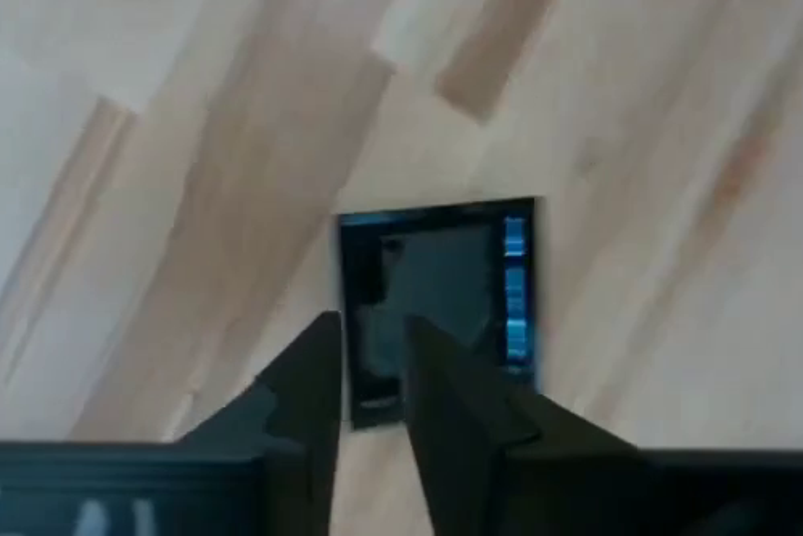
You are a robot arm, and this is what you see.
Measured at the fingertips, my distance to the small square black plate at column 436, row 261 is 0.056 meters.
